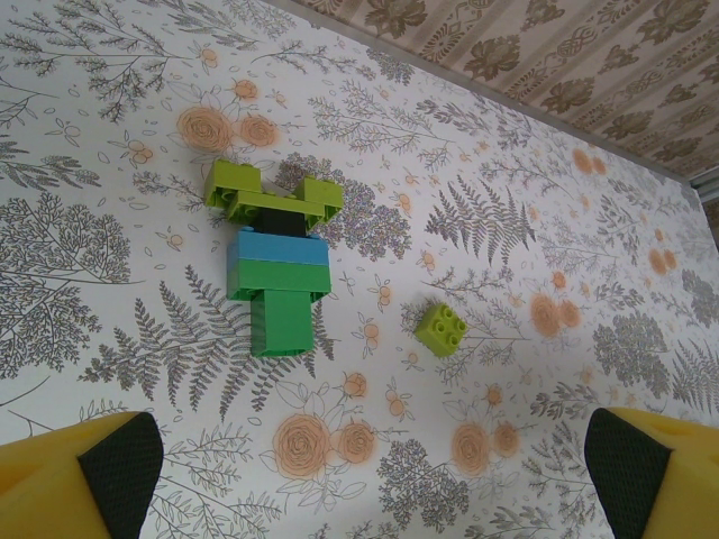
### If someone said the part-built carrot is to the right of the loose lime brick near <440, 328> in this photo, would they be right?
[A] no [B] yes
[A]

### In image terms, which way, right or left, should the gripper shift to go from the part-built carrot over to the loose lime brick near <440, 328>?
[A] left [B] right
[B]

